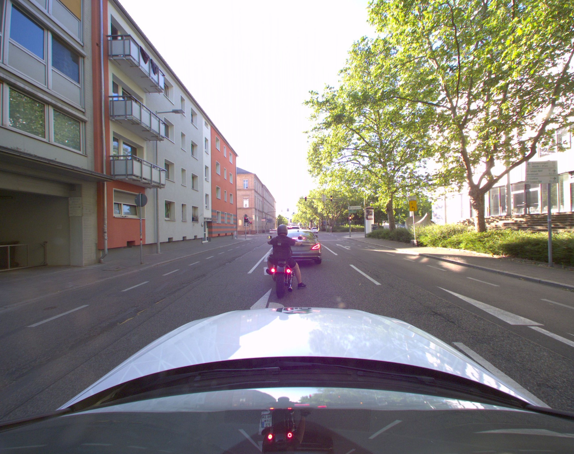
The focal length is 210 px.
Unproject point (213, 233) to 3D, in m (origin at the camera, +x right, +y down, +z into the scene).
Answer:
(-8.14, 0.81, 22.43)

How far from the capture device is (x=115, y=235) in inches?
403

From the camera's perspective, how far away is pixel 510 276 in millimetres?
6654

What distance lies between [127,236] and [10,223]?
4045mm

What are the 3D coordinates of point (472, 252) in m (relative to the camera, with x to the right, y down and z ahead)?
(8.91, 1.28, 10.52)

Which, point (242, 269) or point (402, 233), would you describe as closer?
point (242, 269)

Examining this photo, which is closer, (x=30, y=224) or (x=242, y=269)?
(x=242, y=269)

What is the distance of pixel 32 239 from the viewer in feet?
29.8

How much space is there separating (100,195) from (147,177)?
2117 mm

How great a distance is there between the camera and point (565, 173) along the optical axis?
17803 millimetres

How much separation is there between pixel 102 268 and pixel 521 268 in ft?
50.7

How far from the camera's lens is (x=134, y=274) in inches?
310

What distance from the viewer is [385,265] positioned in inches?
330

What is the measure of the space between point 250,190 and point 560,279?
46.8 meters

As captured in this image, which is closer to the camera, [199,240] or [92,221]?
[92,221]

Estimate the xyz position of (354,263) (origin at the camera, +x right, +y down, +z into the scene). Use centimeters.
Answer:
(260, 152, 876)

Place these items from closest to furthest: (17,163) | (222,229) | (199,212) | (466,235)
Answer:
1. (17,163)
2. (466,235)
3. (199,212)
4. (222,229)

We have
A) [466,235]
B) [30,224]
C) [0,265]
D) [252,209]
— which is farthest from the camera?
[252,209]

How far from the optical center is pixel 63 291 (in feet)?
19.1

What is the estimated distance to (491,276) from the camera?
21.6 ft

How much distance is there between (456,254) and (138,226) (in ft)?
54.1

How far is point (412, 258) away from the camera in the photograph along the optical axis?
34.0 ft

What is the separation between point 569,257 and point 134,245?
59.0 feet
